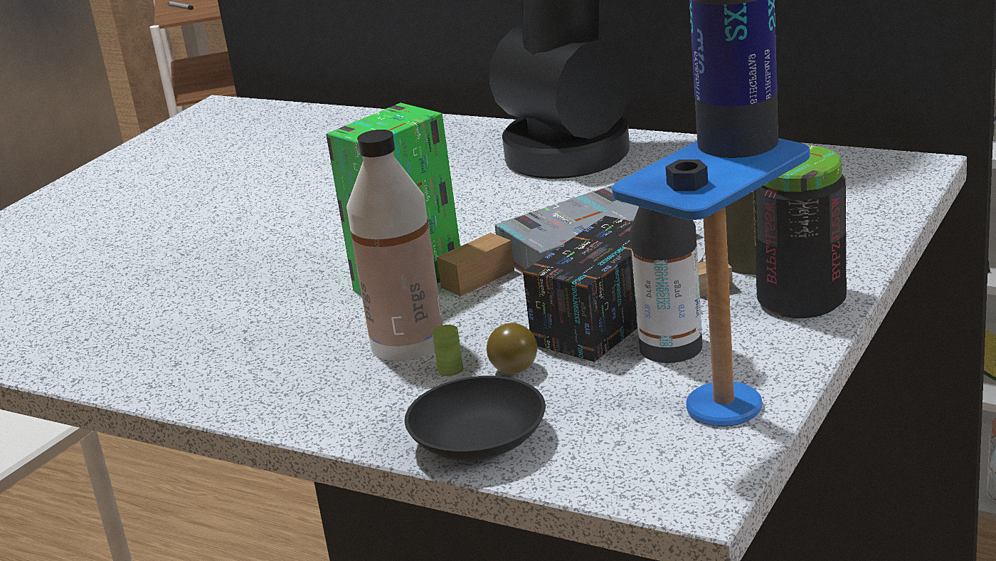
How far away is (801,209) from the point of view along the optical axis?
121.4cm

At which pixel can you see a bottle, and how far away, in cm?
(666, 286), 119.1 cm

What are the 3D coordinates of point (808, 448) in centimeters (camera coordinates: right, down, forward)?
(39.8, 21.5, 187.7)

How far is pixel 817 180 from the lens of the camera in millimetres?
1207

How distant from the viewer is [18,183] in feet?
10.94

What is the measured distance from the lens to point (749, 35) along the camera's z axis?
1.03 m

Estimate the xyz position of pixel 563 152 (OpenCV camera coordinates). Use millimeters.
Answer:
(71, -139, 1590)

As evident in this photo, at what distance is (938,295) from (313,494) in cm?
141.8

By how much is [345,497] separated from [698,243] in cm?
109.6

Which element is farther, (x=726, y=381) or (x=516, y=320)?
(x=516, y=320)

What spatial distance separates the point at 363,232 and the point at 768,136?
355 mm

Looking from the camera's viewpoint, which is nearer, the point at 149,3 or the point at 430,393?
the point at 430,393

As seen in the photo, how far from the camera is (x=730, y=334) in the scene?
111.8 cm

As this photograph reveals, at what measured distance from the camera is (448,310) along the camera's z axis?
135.5cm

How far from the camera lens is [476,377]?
118.5cm

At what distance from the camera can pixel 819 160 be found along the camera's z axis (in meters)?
1.23

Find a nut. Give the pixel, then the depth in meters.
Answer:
(686, 175), 1.021 meters

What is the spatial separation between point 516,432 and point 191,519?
1.72 m
